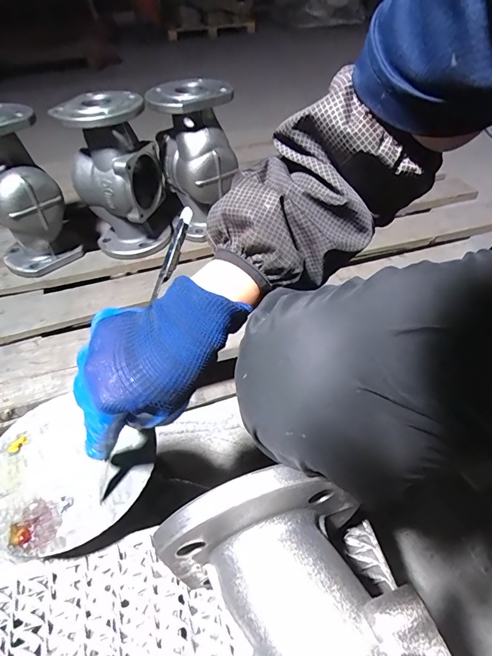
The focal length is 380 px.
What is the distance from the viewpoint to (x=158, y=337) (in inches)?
10.40

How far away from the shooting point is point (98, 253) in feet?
2.673

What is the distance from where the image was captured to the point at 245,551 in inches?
9.20

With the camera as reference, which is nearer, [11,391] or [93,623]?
[93,623]

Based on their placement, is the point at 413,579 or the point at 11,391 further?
the point at 11,391

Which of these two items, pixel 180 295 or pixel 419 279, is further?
pixel 180 295

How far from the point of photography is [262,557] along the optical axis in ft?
0.750

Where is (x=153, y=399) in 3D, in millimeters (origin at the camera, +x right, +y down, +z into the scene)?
(-66, 51, 265)

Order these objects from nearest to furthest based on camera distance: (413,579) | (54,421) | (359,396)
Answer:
(359,396)
(54,421)
(413,579)

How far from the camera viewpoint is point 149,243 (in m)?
0.810

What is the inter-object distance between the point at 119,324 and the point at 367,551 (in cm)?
28.6

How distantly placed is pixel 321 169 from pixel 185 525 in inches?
10.48

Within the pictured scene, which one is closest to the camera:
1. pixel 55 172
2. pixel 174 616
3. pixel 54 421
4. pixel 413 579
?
pixel 174 616

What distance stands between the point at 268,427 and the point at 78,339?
1.696 ft

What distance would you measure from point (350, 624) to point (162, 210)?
2.648 ft

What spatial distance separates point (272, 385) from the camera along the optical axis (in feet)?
0.672

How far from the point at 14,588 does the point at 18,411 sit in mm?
271

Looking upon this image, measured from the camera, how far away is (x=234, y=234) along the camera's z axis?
0.288 m

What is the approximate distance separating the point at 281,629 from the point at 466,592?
0.409 metres

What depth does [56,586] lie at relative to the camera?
0.326 meters

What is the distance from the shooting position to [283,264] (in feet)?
0.897

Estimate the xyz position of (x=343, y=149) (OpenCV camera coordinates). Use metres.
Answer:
(0.070, -0.129, 0.270)

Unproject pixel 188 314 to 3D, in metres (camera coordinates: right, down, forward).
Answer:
(-0.041, -0.010, 0.266)
